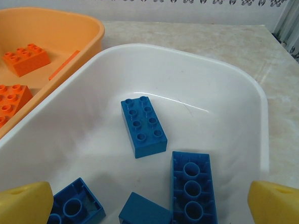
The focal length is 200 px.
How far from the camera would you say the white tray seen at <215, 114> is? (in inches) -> Approximately 9.0 inches.
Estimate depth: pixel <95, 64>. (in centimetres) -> Approximately 19.5 centimetres.
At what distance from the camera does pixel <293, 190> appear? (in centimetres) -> Approximately 7.7 centimetres.
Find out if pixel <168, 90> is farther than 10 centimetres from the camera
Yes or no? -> Yes.
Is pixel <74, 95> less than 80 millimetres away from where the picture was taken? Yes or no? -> No.
